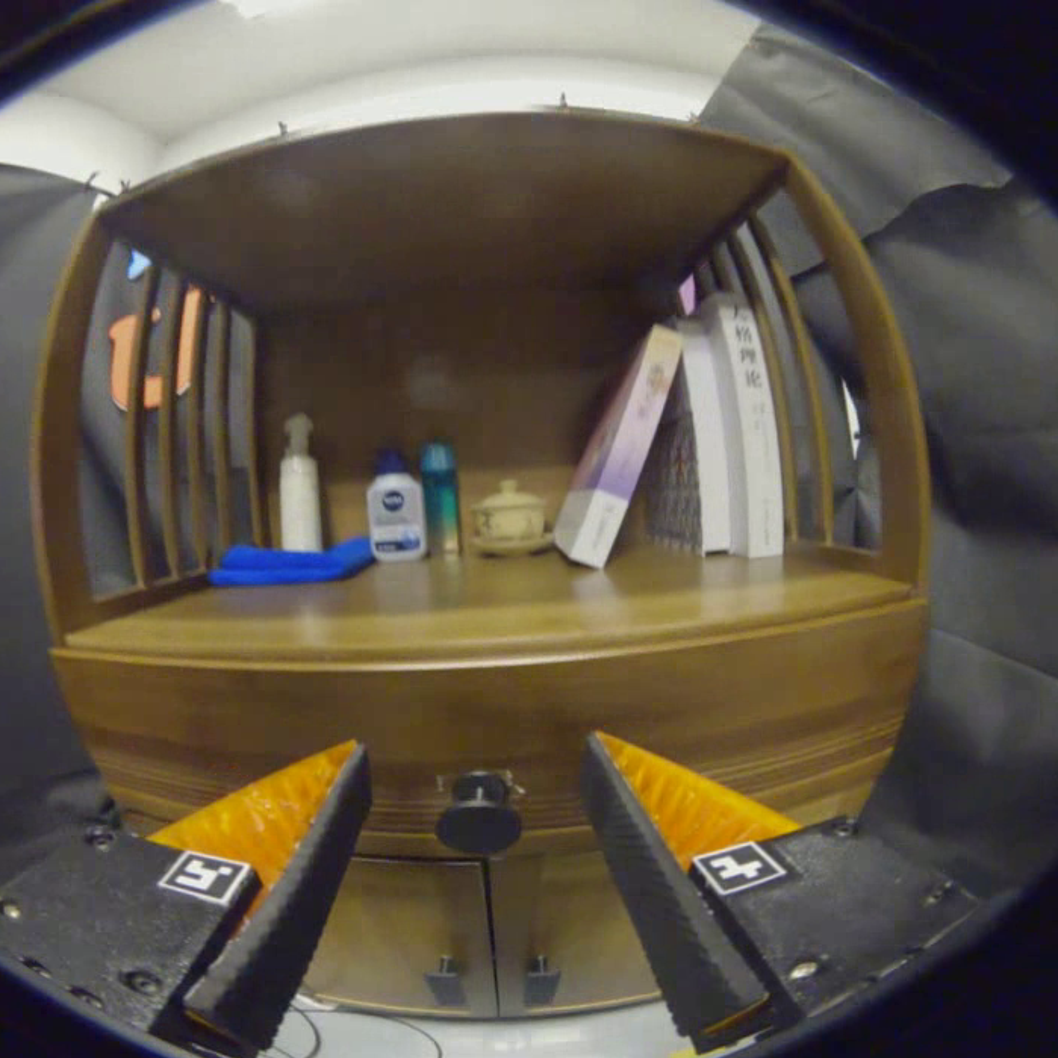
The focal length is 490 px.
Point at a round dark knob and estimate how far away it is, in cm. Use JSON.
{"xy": [479, 819], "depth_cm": 17.1}
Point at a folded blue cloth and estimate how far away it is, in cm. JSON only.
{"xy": [292, 565], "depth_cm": 41.9}
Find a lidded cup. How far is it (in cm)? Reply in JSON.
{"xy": [509, 516], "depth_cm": 46.5}
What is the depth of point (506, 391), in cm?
54.3
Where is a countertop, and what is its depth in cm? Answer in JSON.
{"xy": [489, 613], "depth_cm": 27.2}
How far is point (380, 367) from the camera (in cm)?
54.7
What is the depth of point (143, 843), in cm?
6.3
